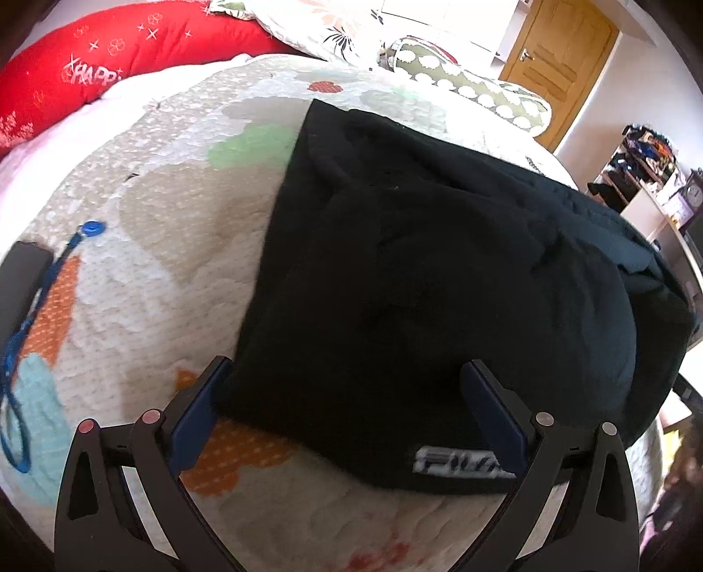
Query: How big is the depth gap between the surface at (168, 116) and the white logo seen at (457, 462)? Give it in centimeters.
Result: 11.7cm
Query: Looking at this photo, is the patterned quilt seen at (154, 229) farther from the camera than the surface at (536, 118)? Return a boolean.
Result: False
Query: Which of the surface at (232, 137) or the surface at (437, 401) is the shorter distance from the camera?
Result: The surface at (437, 401)
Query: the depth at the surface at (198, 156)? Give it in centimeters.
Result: 17.8cm
